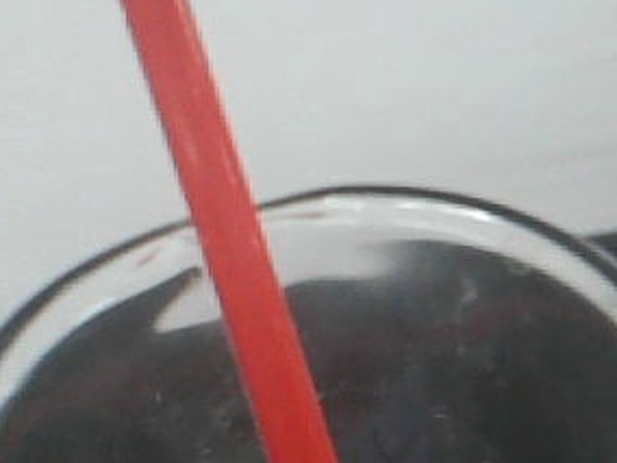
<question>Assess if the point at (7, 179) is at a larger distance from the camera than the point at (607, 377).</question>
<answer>yes</answer>
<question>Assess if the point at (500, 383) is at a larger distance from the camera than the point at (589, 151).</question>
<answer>no</answer>
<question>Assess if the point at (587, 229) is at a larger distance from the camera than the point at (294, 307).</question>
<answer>yes</answer>
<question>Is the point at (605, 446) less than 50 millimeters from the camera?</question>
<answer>no</answer>
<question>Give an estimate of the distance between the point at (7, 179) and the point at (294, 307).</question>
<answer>around 734 millimeters</answer>
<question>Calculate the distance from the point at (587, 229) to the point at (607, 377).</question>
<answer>around 787 millimeters</answer>
